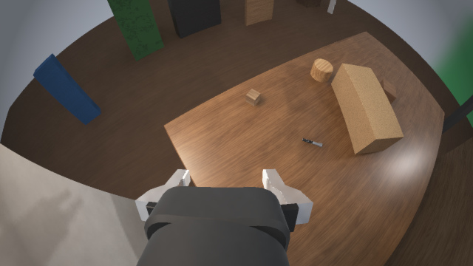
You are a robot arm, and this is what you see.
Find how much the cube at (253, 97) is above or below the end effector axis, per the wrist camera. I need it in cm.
6.0 cm up
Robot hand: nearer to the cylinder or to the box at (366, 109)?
The box
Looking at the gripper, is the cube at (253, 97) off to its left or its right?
Right
